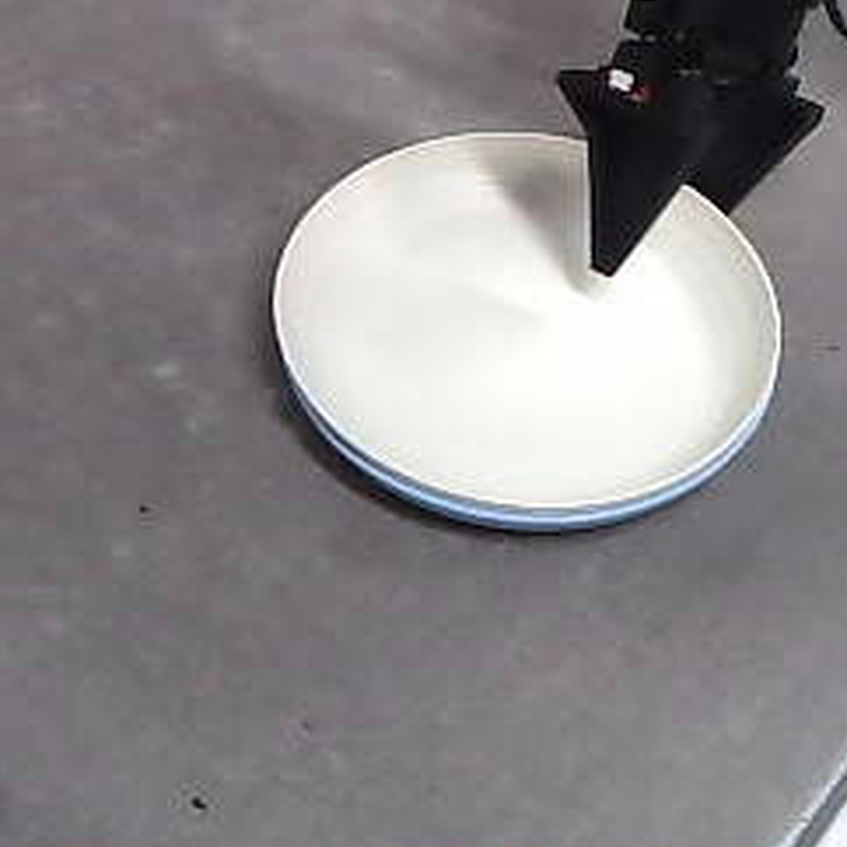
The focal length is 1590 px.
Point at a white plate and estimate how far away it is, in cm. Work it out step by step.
Pixel: (509, 386)
Edge pixels: (278, 330), (778, 330)
Apparent size = 778 - 278 = 500 px
Physical size ≈ 20.0 cm
Depth = focal length × physical size / apparent size = 1590 × 20.0 / 500 = 63.6 cm
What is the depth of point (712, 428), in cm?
61.9
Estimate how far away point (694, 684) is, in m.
0.559
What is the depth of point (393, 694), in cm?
54.3
